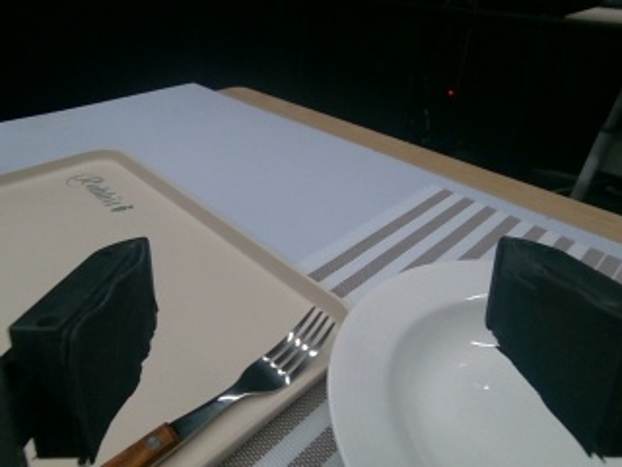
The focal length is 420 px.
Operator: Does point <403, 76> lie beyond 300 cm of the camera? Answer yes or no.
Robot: No.
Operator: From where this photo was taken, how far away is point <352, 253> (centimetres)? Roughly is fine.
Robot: 34
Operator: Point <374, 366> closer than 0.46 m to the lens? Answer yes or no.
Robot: Yes.
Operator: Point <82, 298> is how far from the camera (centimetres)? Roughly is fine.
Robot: 7
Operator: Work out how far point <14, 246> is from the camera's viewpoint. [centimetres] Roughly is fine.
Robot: 32
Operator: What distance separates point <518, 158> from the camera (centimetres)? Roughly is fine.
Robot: 169
